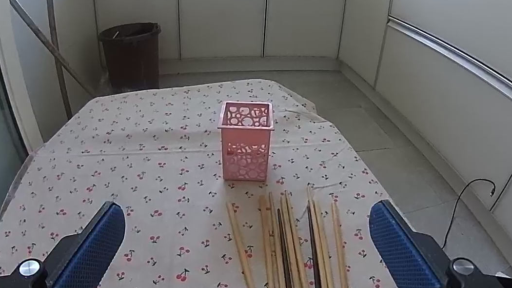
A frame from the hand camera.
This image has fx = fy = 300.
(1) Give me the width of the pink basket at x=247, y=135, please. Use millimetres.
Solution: 67 mm
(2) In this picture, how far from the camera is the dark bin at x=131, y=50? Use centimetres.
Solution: 104.8 cm
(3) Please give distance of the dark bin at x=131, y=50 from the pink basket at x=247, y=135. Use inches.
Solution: 32.4 in
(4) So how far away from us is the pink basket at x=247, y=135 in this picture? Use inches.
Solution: 16.3 in
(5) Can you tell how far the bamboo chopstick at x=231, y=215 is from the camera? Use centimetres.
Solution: 39.8 cm
